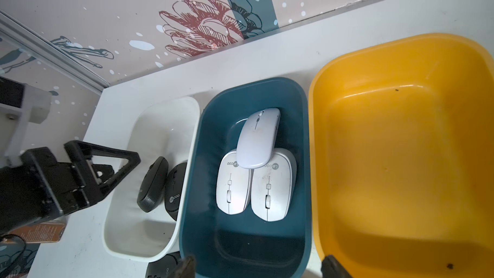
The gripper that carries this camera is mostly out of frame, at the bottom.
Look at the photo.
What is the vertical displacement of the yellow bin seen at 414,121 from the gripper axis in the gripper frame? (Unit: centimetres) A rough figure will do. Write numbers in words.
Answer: up: three centimetres
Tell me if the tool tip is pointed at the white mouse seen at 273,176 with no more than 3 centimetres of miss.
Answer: no
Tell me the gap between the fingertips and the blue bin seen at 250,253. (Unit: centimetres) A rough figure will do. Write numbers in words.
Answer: seventeen centimetres
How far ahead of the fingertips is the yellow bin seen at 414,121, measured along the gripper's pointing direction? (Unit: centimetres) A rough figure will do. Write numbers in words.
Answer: seventeen centimetres
